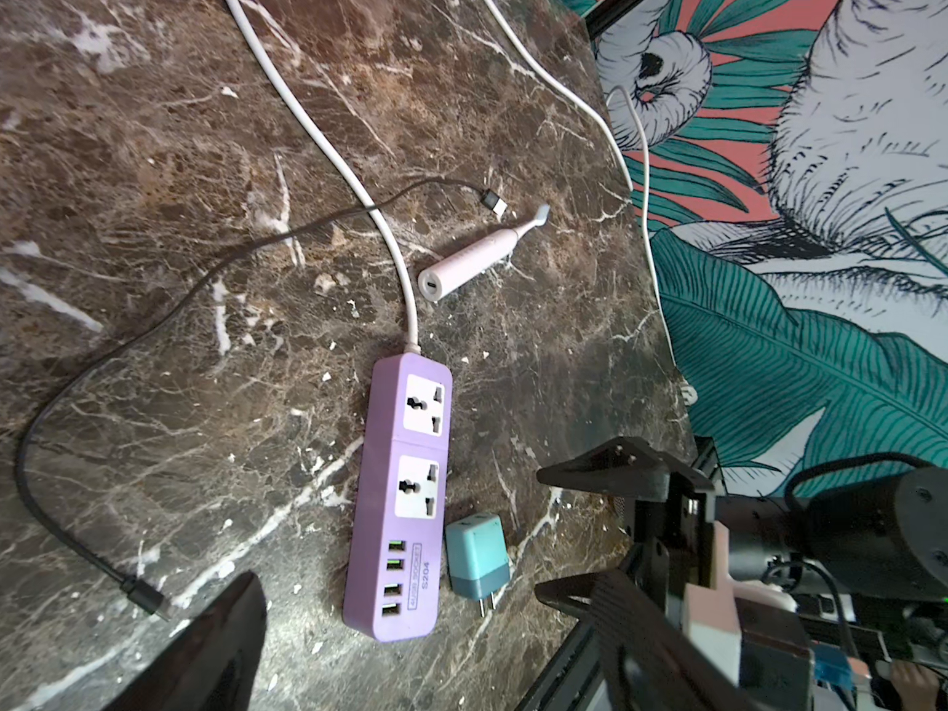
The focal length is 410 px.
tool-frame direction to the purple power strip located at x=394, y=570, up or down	down
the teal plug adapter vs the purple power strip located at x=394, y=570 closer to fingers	the purple power strip
